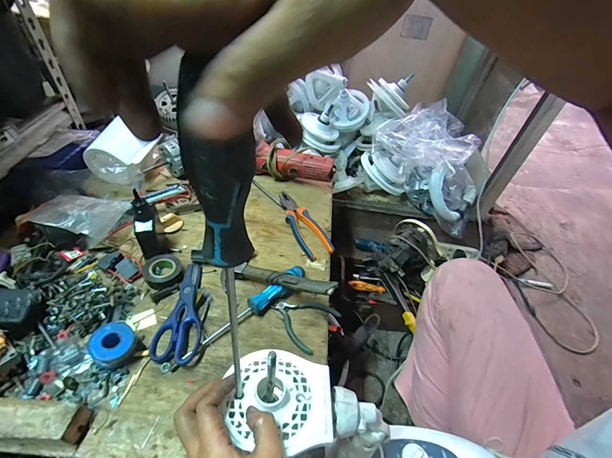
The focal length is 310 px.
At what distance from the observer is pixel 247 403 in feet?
1.008

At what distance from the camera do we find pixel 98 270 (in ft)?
1.749

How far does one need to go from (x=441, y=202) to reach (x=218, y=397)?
2.532 ft

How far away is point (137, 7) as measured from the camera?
94 mm

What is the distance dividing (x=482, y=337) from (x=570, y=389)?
59.5 cm

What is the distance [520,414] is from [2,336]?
70.4cm

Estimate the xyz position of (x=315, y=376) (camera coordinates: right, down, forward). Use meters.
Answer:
(0.011, 0.160, 0.337)

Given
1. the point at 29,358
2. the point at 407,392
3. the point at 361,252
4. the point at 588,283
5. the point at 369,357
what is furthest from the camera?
the point at 588,283

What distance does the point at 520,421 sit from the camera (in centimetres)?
43.6

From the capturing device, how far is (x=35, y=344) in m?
0.439

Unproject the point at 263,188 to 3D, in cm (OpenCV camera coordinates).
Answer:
(-10.0, -9.7, 73.0)

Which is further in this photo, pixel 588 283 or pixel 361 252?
pixel 588 283

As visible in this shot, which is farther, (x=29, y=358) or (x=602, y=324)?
(x=602, y=324)

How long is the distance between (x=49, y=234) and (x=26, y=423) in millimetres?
300

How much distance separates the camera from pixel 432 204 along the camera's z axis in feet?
2.929

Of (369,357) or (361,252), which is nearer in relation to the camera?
(369,357)

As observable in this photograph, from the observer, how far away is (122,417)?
1.307ft

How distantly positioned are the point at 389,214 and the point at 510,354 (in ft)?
1.720

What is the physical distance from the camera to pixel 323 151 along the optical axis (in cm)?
95.4

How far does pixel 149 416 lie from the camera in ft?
1.315

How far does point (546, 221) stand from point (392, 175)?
2.858 ft

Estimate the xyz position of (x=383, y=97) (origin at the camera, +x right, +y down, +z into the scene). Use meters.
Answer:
(0.230, -0.390, 0.915)

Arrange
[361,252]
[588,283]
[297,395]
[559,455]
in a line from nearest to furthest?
[559,455] → [297,395] → [361,252] → [588,283]
